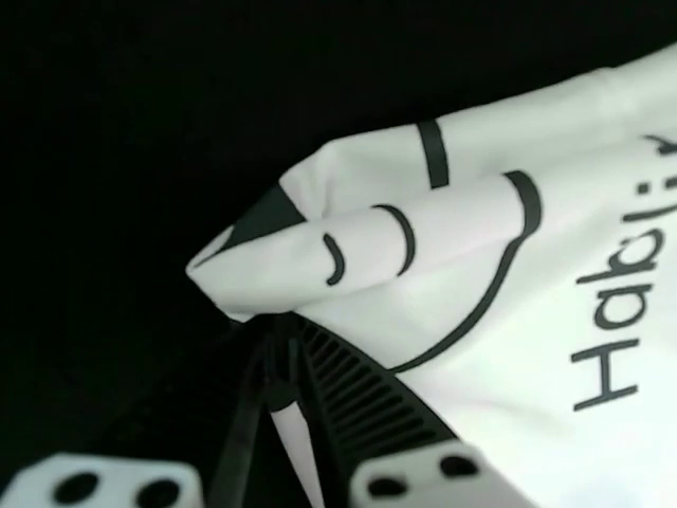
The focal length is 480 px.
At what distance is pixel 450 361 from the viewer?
0.460 feet

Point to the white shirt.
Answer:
(475,286)

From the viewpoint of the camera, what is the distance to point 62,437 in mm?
139

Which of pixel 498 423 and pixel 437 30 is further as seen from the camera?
pixel 498 423

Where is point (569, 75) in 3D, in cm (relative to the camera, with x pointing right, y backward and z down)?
(5.9, -11.7, -4.1)

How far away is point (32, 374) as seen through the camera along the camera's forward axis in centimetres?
13.3

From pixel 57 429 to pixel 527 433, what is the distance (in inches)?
5.56

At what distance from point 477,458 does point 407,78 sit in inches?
3.19

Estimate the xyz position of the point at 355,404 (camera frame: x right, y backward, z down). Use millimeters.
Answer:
(6, -92, 30)

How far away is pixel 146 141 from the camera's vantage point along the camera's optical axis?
113mm

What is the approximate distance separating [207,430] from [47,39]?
90 mm

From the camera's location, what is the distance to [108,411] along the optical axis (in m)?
0.137

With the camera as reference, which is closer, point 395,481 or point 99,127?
point 395,481

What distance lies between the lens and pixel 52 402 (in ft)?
0.445

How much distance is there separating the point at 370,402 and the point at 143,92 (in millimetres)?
84

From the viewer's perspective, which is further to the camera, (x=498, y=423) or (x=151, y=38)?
(x=498, y=423)

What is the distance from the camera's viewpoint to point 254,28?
10.6 cm

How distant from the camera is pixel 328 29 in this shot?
10.7 centimetres
